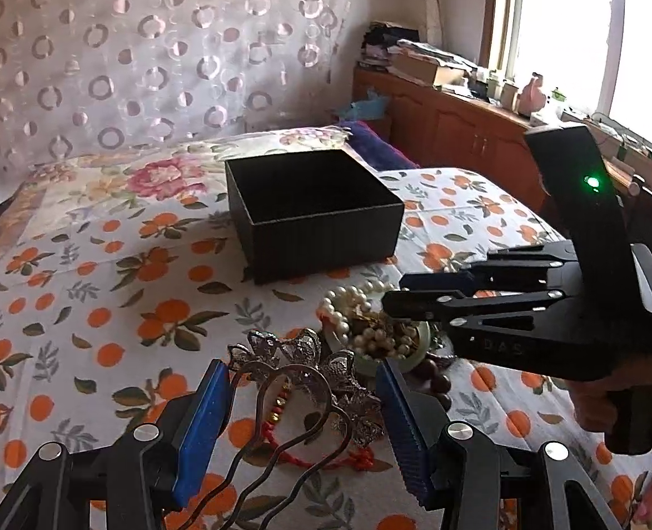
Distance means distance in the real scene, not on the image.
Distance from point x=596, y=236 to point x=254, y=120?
86.3 inches
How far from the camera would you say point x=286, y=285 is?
10.7 inches
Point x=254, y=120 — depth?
79.8 inches
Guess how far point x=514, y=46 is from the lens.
59.2 inches
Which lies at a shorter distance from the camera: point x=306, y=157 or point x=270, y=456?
point x=270, y=456
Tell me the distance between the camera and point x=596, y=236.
4.6 inches
